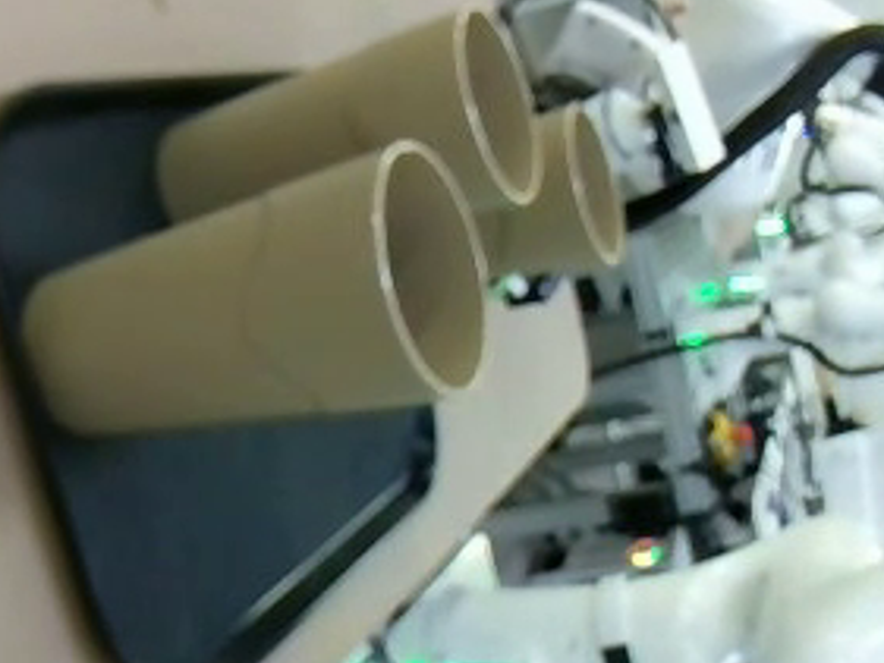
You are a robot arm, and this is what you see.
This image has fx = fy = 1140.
the cup seen at x=325, y=293 width estimate: 0.072 m
the cup seen at x=325, y=293 tip-to-tip length: 0.169 m
depth of the cup seen at x=325, y=293: 0.345 m
the black tray z-depth: 0.500 m
